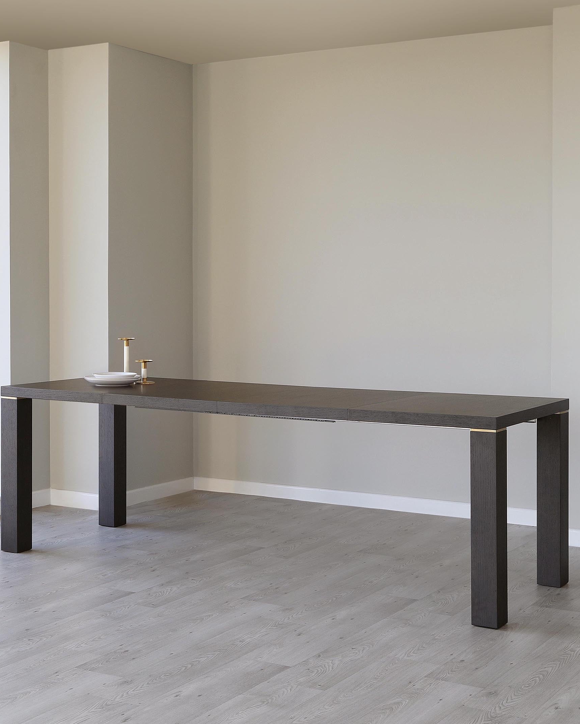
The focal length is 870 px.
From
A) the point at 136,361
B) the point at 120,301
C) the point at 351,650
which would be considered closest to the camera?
the point at 351,650

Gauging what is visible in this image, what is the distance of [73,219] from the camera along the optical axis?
4878mm

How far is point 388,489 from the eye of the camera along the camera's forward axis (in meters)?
4.94

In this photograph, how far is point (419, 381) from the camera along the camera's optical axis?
4822mm

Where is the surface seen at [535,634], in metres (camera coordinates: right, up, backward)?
(0.83, -0.92, -2.97)

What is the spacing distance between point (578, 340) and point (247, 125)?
2.37m

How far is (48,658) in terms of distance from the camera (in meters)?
2.75

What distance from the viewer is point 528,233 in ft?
14.8

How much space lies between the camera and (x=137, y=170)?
498 centimetres

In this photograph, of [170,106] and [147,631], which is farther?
[170,106]

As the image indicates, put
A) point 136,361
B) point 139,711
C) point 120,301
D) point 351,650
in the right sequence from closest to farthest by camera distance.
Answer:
1. point 139,711
2. point 351,650
3. point 136,361
4. point 120,301

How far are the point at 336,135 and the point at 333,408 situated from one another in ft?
7.61

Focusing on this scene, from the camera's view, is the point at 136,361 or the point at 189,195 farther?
the point at 189,195

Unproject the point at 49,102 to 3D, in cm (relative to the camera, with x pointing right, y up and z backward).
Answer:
(-136, 147, -490)

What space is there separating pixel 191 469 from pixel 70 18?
271 cm

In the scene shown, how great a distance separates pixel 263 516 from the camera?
15.6ft

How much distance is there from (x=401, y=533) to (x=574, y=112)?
2206 mm

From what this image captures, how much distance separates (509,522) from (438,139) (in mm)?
2080

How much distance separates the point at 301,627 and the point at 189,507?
2.03m

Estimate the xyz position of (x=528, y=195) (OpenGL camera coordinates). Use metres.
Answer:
(1.23, 0.86, -4.50)

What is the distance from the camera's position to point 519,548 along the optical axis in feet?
13.5

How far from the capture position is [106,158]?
15.7 ft

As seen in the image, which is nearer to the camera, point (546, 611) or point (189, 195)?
point (546, 611)
